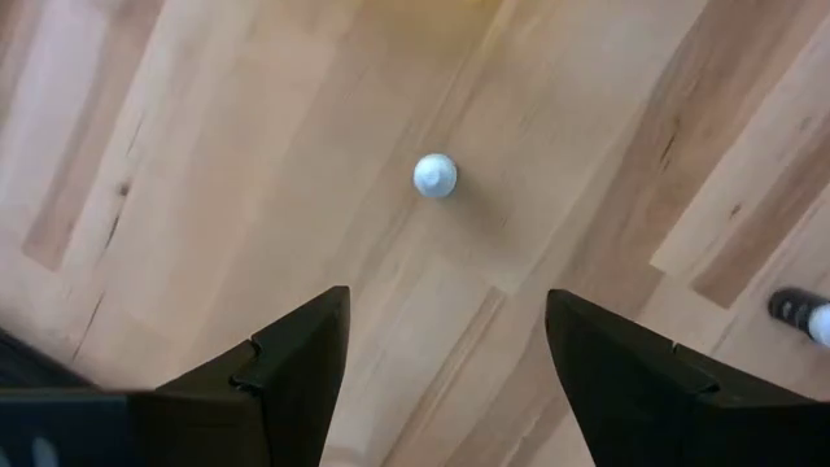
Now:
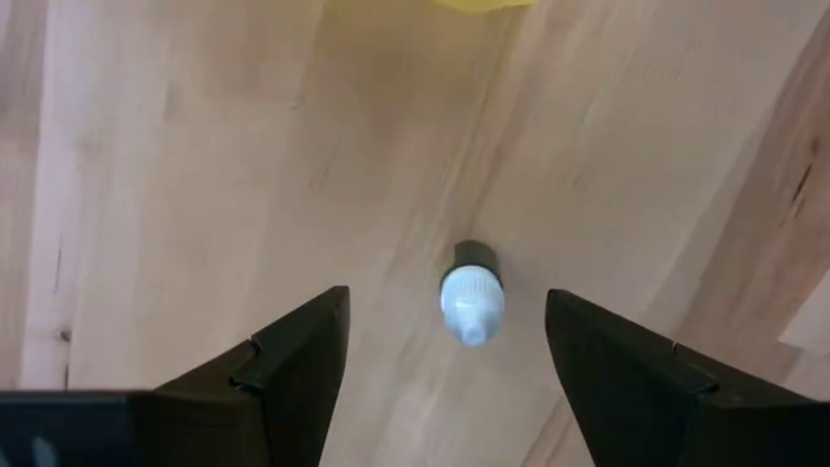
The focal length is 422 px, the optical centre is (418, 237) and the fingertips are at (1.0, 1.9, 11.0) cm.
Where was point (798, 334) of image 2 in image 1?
[662, 260]
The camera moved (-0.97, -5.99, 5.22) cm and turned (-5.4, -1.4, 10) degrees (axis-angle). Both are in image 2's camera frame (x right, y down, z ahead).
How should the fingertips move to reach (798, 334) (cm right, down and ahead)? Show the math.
Match in image 1: (662, 260)
Lens distortion: small
Without the rotation = (662, 260) rotated by (5.4, 1.4, -10) degrees = (674, 176)
Disparity in y = 176 - 334 = -158 px
Pixels from centre = 176 - 237 = -61 px
Depth = (focal length × move down - pixels from centre × move ahead) / disparity = (422 × (-5.99) - (-61) × 5.22) / (-158) = (-2527.78 - (-318.42)) / (-158) = -2209.36 / (-158) = 14.0 cm
Right of the camera ≈ 12.8 cm
Down from the camera ≈ 3.3 cm
From the fingertips = (right, down, depth) - fingertips = (12.8, 3.3, 14.0) - (1.0, 1.9, 11.0) = (11.8, 1.4, 3.0) cm
Between the fingers? no
